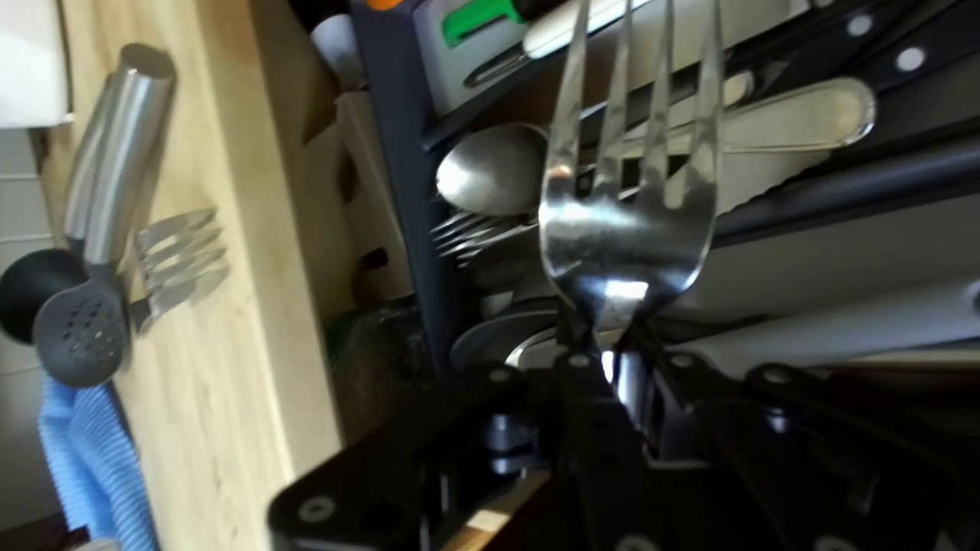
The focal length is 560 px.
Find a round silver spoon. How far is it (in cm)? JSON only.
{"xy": [491, 169], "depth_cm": 32.6}
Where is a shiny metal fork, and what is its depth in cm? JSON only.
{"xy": [628, 238], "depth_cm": 13.8}
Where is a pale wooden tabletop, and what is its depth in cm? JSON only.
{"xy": [194, 397], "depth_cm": 31.9}
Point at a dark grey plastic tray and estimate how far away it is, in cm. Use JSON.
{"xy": [394, 153], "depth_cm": 38.2}
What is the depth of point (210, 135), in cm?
23.4
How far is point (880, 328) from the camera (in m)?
0.197
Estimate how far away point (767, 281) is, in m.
0.259
